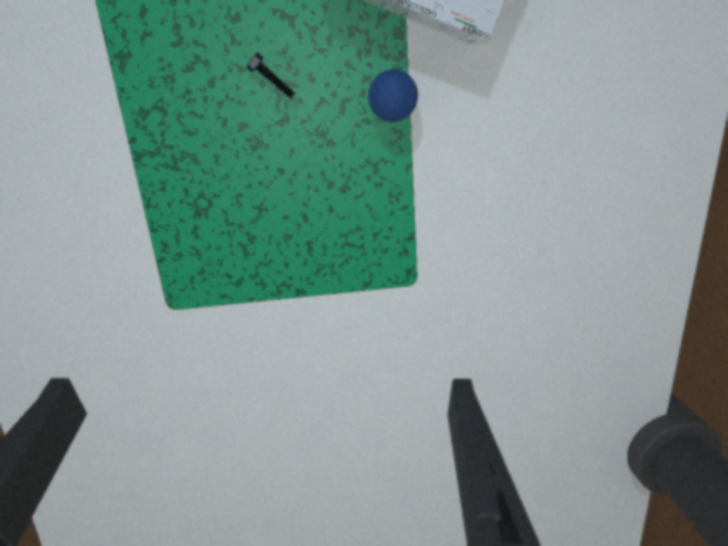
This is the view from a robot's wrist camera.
The bolt at [269, 74] — depth? [centimeters]
From the viewpoint of this photo, the bolt at [269, 74] is 37.0cm away.
Depth estimate for the ball at [393, 95], please. [centimeters]
The distance between the lens and the ball at [393, 95] is 35.5cm.
How far away from the viewer does point [364, 313] sit? [centimeters]
In camera coordinates, point [364, 313] has a depth of 45.2cm.
From the camera's viewpoint, is point [87, 310] closer in than point [668, 515]?
yes
